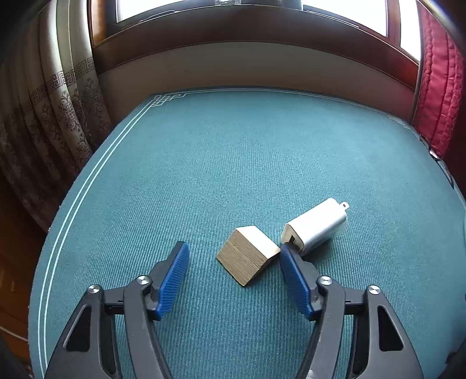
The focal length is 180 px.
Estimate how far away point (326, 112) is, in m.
0.282
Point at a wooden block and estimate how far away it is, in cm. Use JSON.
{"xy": [248, 250], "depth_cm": 10.8}
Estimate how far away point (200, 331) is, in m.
0.090
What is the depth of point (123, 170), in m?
0.190
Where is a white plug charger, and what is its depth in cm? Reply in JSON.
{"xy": [326, 220], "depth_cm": 10.5}
